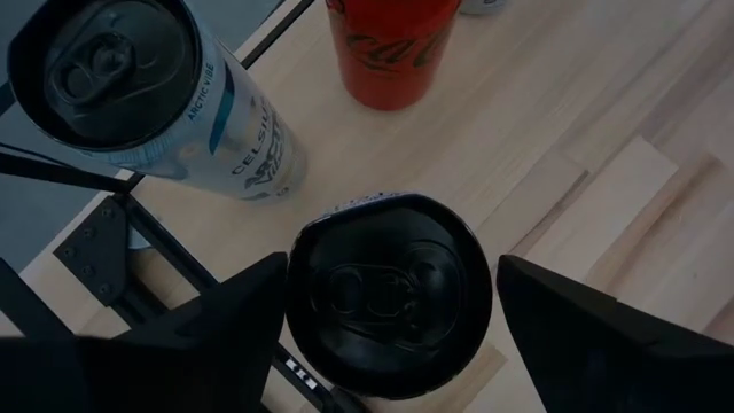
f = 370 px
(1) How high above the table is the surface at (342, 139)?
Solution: 0.0 cm
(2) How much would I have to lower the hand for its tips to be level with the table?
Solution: 14.4 cm
